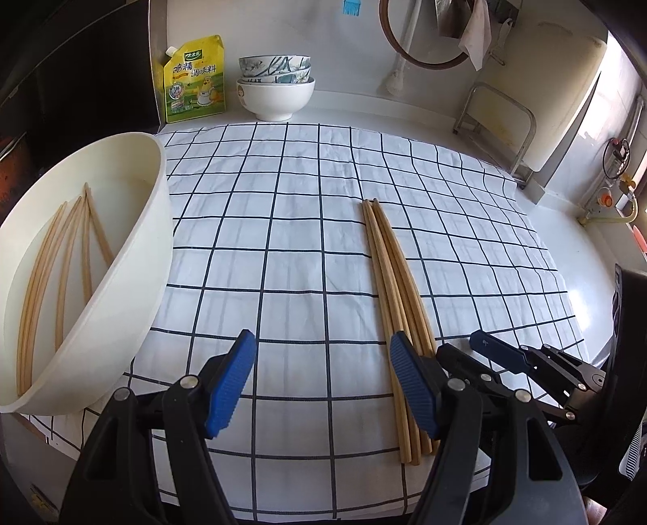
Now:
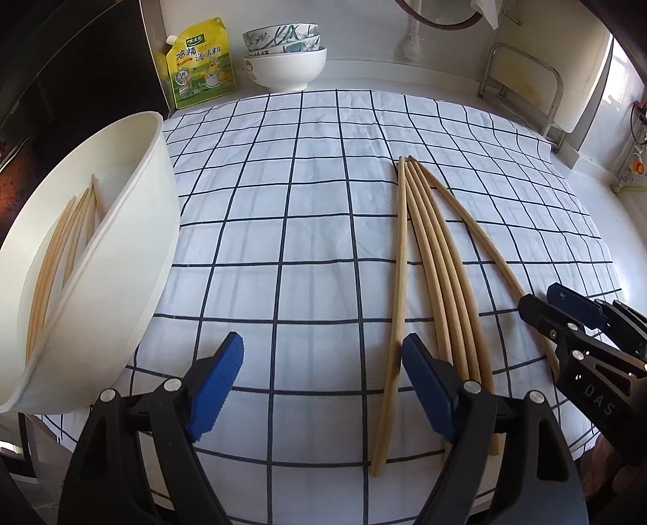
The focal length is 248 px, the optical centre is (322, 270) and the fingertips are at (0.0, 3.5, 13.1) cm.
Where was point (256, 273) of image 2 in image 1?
[240, 298]
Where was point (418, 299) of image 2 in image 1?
[375, 325]
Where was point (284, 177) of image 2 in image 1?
[266, 212]
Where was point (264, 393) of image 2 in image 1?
[247, 398]
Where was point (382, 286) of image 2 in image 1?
[345, 315]
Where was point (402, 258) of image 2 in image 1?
[364, 292]
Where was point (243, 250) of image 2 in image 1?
[229, 276]
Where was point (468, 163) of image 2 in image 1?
[432, 204]
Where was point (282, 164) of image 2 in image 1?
[265, 198]
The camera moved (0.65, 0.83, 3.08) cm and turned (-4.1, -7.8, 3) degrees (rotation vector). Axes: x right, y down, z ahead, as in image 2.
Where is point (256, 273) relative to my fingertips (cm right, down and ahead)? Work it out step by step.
Same point in image 1: (240, 298)
Lens distortion: too large to triangulate
Estimated depth ≈ 15.0 cm
Right of the camera = (x - centre x) × depth / focal length = (256 - 322) × 15.0 / 248 = -4.0 cm
Down from the camera = (y - centre y) × depth / focal length = (273 - 270) × 15.0 / 248 = 0.2 cm
From the fingertips = (right, down, depth) - fingertips = (-4.0, 0.2, 15.0) - (0.0, 3.5, 13.1) = (-4.0, -3.3, 1.9) cm
If I closed now, would that point be between the fingertips? no
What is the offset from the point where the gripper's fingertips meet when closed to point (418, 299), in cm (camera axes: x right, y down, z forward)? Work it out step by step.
Same point in image 1: (375, 325)
Lens distortion: small
Corrected for the turn = (375, 325) rotated by (4.1, 7.8, -3) degrees = (413, 305)
Disparity in y = 305 - 299 = 6 px, too small to triangulate
Estimated depth ≈ 13.9 cm
Right of the camera ≈ 5.7 cm
Down from the camera ≈ 1.7 cm
From the fingertips = (right, down, depth) - fingertips = (5.7, 1.7, 13.9) - (0.0, 3.5, 13.1) = (5.7, -1.8, 0.8) cm
If I closed now, would that point be between the fingertips? no
